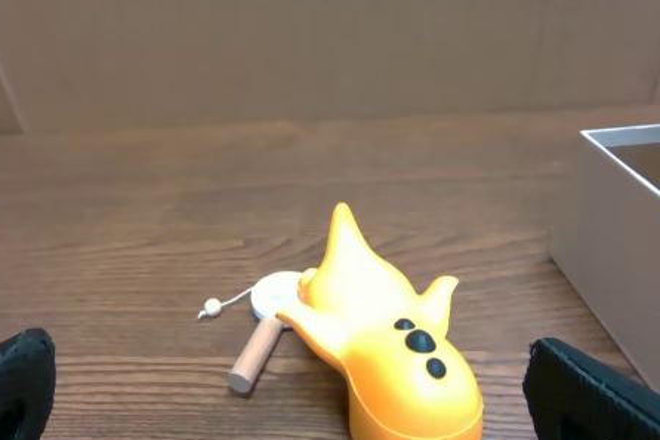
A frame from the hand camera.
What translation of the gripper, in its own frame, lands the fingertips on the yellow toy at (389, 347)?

Right by 0.044 metres / down by 0.093 metres / forward by 0.095 metres.

